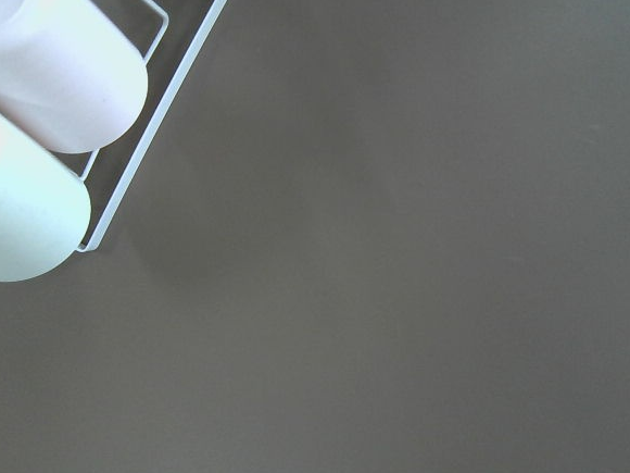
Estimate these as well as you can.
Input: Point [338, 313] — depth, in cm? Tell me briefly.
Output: Point [338, 313] has a depth from the camera of 36.9 cm.
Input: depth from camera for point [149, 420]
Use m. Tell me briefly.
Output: The depth of point [149, 420] is 0.381 m.
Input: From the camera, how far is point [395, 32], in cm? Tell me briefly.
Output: In camera coordinates, point [395, 32] has a depth of 36.3 cm.
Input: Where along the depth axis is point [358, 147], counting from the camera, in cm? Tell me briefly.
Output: The range from the camera to point [358, 147] is 36.5 cm.
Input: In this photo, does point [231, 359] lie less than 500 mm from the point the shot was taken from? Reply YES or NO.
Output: YES
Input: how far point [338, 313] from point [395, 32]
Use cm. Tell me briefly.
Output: Point [338, 313] and point [395, 32] are 20.8 cm apart.
